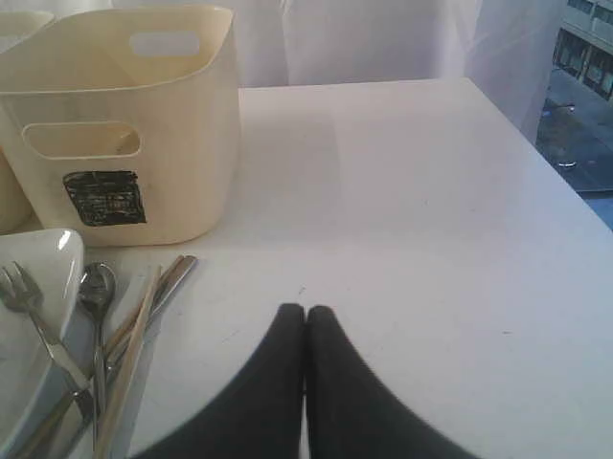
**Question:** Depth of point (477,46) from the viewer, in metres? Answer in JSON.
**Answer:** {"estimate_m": 0.701}

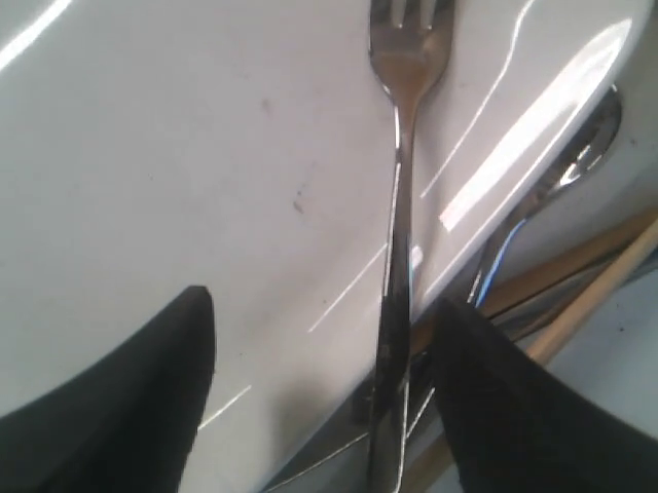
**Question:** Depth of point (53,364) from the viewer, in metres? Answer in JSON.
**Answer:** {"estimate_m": 0.143}

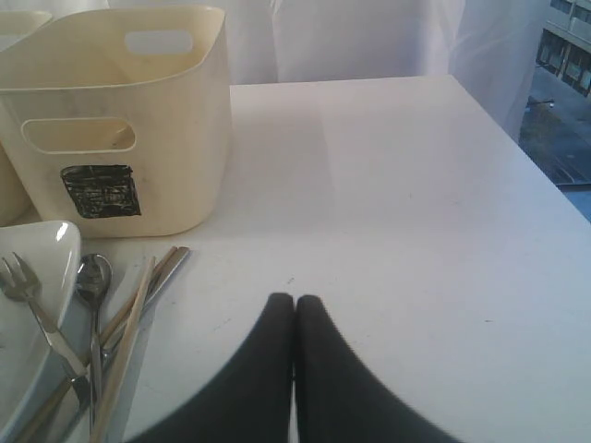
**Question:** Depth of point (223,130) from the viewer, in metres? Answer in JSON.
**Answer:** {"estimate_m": 0.459}

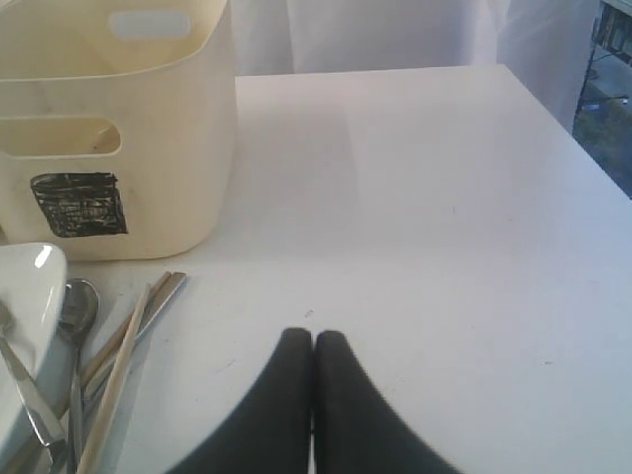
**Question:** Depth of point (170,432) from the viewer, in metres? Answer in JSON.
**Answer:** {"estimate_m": 0.282}

